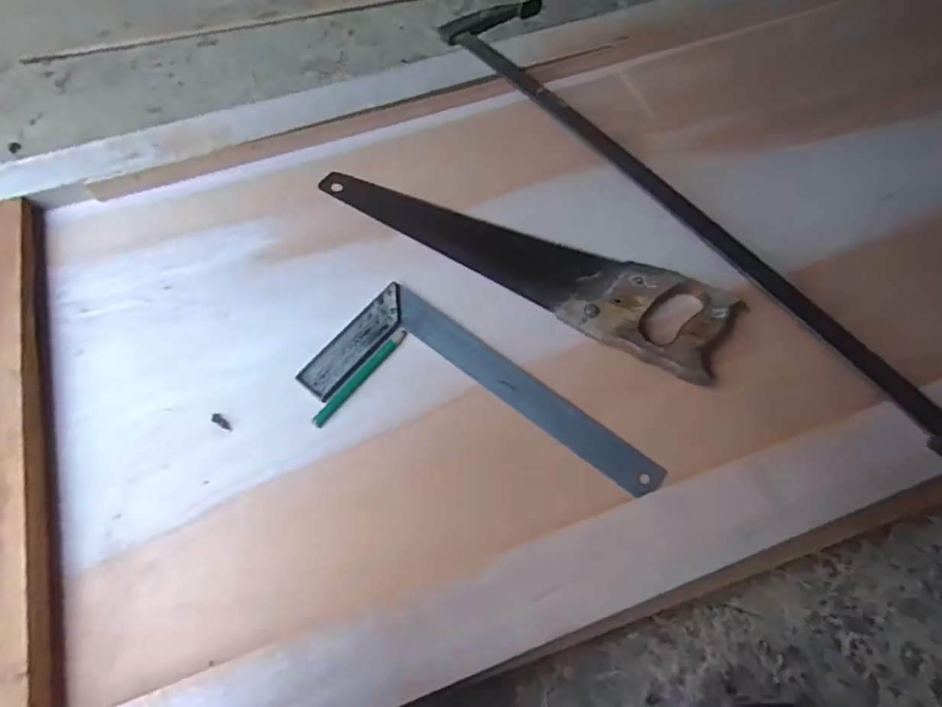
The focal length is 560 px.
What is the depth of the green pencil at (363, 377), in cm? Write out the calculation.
Edges: (403, 331), (314, 425)
Physical size across the view ≈ 13.7 cm
Size in pixels = √((403 − 314)² + (425 − 331)²) = 129 px
Distance = focal length × physical size / size in pixels = 560 × 13.7 / 129 = 59.5 cm
